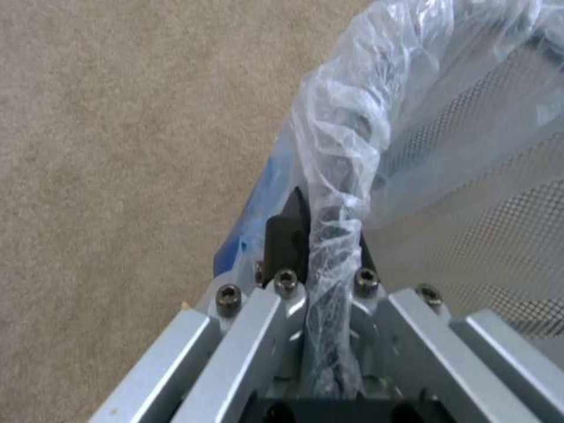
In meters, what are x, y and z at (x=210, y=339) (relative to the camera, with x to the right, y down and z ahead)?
(-0.022, 0.028, 0.086)

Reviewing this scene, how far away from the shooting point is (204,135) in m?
0.442

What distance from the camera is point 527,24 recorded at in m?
0.135

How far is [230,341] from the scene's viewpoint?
75 millimetres

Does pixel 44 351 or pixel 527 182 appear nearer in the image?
pixel 527 182

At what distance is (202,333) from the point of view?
8.2cm

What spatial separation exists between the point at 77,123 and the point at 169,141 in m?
0.124

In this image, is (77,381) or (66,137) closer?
(77,381)

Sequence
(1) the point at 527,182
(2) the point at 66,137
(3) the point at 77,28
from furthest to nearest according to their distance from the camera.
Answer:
(3) the point at 77,28 > (2) the point at 66,137 > (1) the point at 527,182

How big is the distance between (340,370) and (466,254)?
154 millimetres

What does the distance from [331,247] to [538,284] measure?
0.532 ft

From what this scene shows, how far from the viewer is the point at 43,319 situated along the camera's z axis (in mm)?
346

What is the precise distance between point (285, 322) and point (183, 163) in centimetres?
37.2

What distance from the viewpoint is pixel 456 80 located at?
154 millimetres

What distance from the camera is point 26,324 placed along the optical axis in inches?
13.43

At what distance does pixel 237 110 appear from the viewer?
1.522 feet

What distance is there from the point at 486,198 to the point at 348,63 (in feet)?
0.437

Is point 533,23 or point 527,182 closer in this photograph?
point 533,23

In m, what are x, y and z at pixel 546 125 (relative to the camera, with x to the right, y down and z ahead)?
(0.145, -0.038, 0.161)

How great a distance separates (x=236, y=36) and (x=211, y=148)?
0.167 meters

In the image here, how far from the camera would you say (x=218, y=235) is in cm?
41.5

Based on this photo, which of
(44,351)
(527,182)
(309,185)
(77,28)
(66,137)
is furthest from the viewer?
(77,28)

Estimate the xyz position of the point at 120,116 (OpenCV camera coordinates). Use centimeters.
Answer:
(-23.8, -10.9, 42.1)
